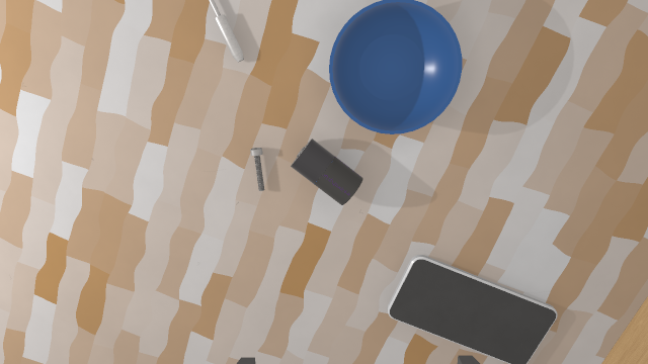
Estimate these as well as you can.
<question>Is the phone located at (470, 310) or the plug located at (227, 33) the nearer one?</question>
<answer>The plug.</answer>
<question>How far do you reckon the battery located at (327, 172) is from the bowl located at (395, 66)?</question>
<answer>113 millimeters.</answer>
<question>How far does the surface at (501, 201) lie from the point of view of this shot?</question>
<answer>418 millimeters.</answer>
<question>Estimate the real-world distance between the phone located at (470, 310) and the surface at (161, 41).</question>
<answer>401 millimeters.</answer>
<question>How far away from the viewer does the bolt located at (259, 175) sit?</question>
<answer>419 millimeters.</answer>
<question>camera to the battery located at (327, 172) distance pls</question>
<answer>389 millimeters.</answer>
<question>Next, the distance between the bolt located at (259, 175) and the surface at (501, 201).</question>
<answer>236 millimeters.</answer>
